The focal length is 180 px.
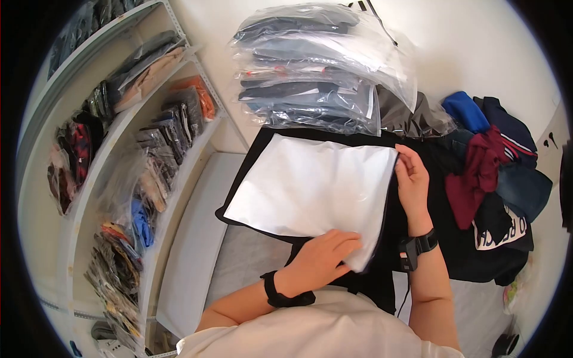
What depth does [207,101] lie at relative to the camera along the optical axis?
816 millimetres

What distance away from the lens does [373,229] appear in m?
0.31

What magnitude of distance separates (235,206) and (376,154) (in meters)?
0.35

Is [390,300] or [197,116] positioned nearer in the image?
[390,300]

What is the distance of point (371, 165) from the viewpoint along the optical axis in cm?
34.2

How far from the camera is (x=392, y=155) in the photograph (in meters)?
0.32

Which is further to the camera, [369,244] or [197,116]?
[197,116]

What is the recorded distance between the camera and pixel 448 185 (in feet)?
1.25

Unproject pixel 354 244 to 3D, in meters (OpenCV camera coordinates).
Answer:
(0.097, 0.097, 0.283)

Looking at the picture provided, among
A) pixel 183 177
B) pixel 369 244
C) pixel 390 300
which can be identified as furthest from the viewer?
pixel 183 177

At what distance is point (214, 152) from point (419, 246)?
151.8 cm

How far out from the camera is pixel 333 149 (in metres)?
0.41

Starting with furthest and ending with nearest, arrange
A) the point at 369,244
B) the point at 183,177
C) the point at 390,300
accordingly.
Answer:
the point at 183,177
the point at 390,300
the point at 369,244

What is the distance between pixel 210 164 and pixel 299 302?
133.1cm

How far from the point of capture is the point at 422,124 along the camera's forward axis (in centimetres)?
44.0

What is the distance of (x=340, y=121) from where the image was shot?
495 mm

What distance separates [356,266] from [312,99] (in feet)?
1.26

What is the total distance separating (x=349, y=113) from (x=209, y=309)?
1.849 feet

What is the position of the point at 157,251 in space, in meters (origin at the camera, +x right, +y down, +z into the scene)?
(-0.582, 0.277, 0.571)

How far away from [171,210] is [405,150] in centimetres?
86.4

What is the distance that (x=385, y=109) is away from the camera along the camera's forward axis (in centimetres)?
50.8

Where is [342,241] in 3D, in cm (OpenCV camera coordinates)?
(7.6, 9.1, 28.7)
